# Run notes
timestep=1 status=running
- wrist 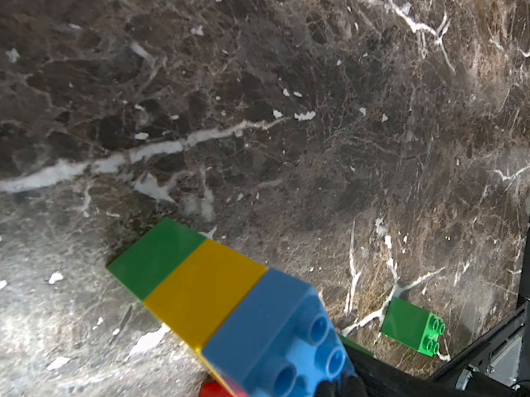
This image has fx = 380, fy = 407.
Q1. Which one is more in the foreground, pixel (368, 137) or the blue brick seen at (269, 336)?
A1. The blue brick seen at (269, 336).

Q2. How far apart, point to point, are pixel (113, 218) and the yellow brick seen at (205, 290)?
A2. 2.6 inches.

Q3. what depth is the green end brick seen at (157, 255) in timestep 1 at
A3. 6.3 inches.

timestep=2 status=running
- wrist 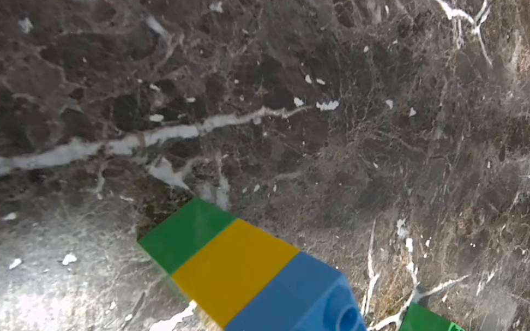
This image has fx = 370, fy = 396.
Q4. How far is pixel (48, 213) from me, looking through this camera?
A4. 5.6 inches.

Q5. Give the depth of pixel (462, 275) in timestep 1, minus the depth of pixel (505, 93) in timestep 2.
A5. 3.2 inches.

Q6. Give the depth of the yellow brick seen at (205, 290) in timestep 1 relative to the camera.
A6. 5.1 inches.

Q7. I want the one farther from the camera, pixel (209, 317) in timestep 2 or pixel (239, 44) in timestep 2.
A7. Pixel (239, 44) in timestep 2.

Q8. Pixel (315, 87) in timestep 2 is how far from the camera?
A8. 8.1 inches.

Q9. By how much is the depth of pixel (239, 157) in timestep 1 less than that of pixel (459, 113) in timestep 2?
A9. 3.7 inches.

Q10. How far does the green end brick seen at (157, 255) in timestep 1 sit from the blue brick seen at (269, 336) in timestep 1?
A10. 2.9 inches.

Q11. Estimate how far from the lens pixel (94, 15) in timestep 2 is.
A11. 5.7 inches.

